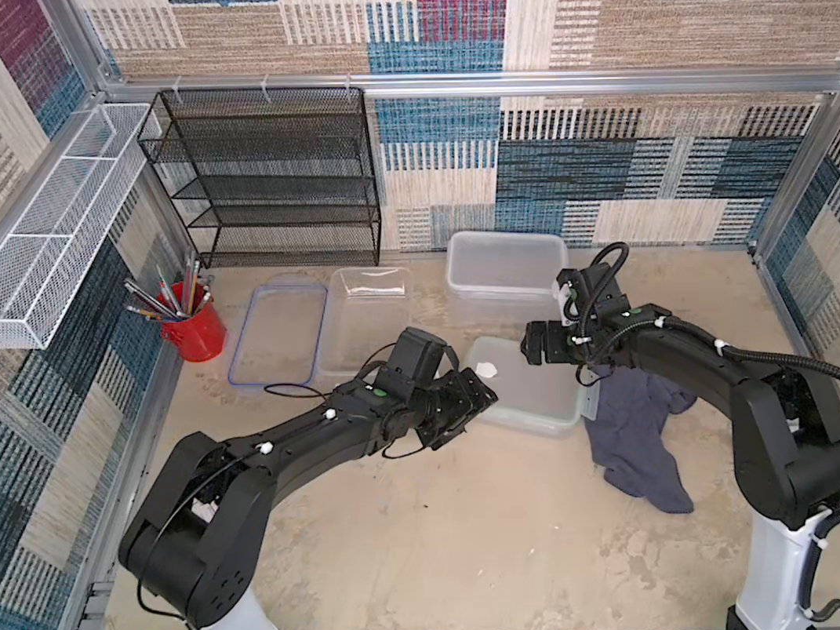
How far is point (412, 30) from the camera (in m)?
0.902
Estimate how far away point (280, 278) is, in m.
1.200
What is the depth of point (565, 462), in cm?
94.3
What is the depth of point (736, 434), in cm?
55.1
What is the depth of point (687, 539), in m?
0.866
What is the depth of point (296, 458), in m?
0.532
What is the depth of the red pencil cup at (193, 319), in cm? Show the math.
Physical size ≈ 15.3 cm
Endpoints: (189, 278), (197, 360)
Size in the image = √((197 - 189)² + (360 - 278)²) = 82 px
Focal length ≈ 600 px
Depth = focal length × physical size / size in the image = 600 × 15.3 / 82 = 112.0 cm
